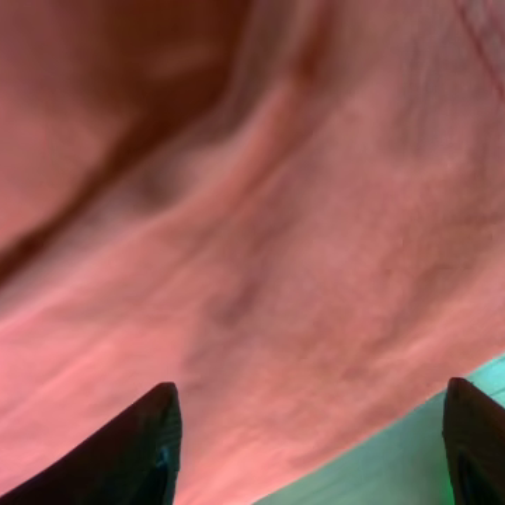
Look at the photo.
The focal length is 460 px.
Relative move from jaws to the red fabric at 267,202?
1) 1.3 cm to the left, 2.6 cm up, 6.4 cm forward
2) 1.3 cm to the left, 2.6 cm down, 6.4 cm forward
=> 1) 1.3 cm to the left, 2.6 cm up, 6.4 cm forward
